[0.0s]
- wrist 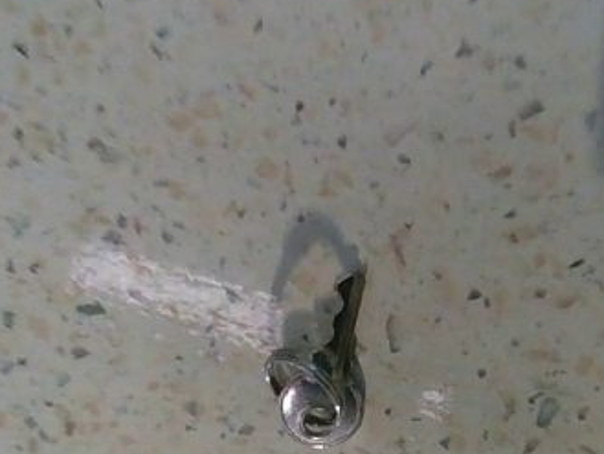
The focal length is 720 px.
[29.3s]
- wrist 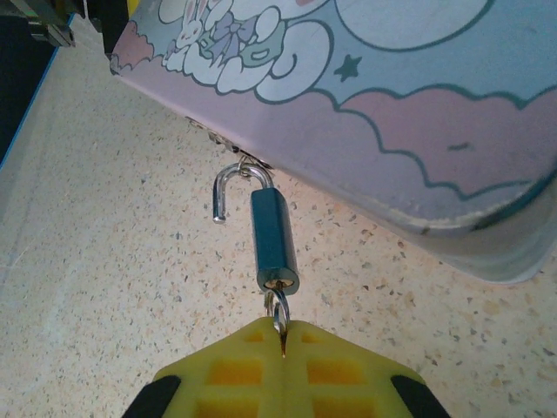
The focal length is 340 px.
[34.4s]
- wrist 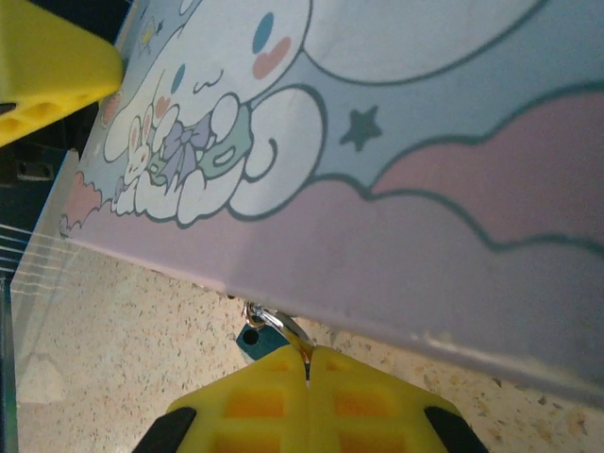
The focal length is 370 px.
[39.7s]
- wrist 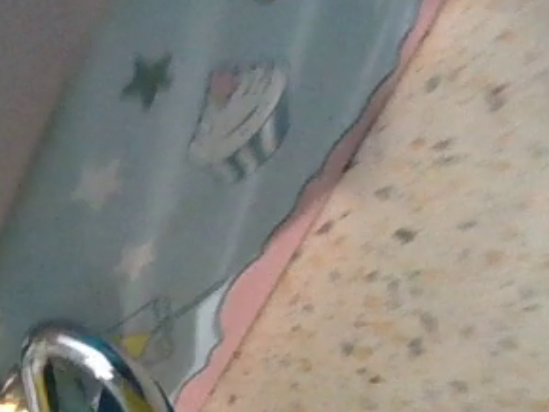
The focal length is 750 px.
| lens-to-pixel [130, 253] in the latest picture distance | 3.8 inches. |
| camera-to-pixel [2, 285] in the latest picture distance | 3.3 inches. |
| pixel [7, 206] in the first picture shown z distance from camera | 5.2 inches. |
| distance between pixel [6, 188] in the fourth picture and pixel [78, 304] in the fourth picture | 0.9 inches. |
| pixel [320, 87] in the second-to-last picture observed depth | 2.0 inches. |
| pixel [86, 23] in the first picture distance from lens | 4.7 inches. |
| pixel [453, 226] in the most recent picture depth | 4.4 inches. |
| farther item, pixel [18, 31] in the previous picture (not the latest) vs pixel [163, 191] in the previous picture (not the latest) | Pixel [18, 31] in the previous picture (not the latest). |
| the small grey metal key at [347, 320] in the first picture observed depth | 4.5 inches. |
